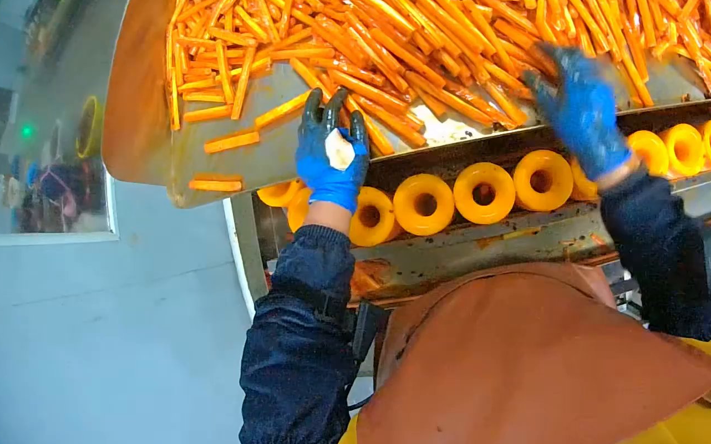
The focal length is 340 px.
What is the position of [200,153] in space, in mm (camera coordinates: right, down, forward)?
(-304, -117, 599)

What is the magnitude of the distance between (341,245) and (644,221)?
33.0 cm

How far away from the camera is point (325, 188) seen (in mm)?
431

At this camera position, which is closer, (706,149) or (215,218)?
(706,149)

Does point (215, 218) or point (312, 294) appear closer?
point (312, 294)

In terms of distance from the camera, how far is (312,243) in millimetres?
383

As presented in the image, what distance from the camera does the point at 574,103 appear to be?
0.28 m

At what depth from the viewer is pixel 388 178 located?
2.455 ft

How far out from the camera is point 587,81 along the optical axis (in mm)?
272

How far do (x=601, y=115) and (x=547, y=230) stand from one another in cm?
34.6

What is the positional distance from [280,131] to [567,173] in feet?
1.41

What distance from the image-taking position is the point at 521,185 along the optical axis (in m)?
0.43

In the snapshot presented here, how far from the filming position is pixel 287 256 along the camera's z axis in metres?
0.37

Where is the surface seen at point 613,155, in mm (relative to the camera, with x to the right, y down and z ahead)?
(254, -63, 266)

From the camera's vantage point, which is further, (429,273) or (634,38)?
(429,273)

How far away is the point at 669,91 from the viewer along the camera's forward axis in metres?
0.32

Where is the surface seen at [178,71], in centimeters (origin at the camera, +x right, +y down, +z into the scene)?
(-38.5, -28.2, 58.6)

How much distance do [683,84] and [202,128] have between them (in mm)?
844

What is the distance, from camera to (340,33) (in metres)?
0.44

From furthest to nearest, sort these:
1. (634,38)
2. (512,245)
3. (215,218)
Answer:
(215,218) > (512,245) > (634,38)

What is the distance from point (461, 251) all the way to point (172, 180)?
607mm

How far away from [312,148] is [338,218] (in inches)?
3.74

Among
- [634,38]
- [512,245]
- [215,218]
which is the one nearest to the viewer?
[634,38]
